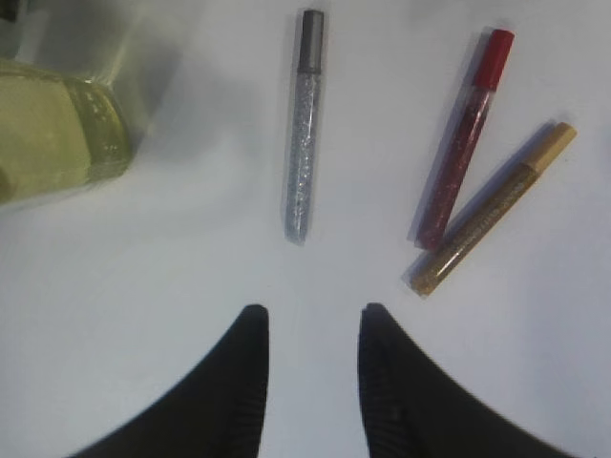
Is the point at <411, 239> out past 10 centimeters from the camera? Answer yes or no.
Yes

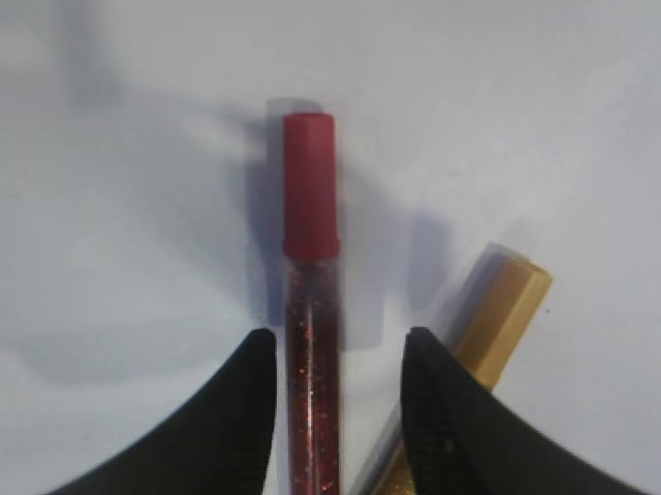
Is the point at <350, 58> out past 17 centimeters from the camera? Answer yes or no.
No

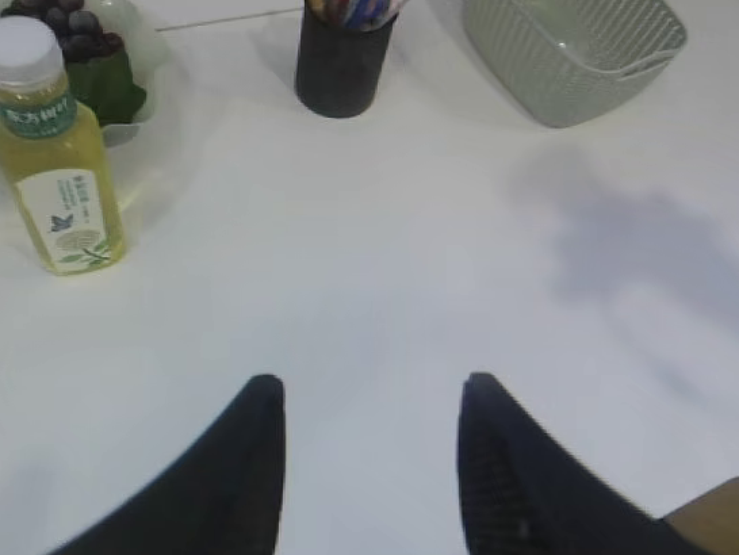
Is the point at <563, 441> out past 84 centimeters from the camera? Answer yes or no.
No

